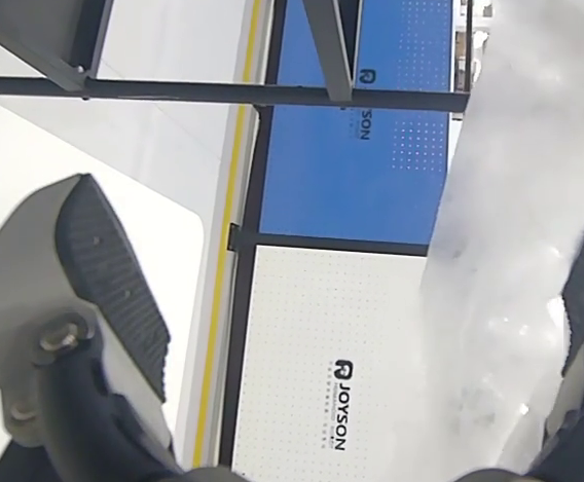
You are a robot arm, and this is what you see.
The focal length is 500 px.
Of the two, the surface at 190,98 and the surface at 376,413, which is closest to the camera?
The surface at 190,98
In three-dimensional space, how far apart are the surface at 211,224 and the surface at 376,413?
Roughly 116 centimeters
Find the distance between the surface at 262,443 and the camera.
Roughly 243 centimeters
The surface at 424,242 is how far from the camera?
Roughly 238 centimeters
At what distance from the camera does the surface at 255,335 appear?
Roughly 249 centimeters
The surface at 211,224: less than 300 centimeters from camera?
Yes
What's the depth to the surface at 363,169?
Roughly 248 centimeters
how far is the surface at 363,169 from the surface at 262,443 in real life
Roughly 141 centimeters
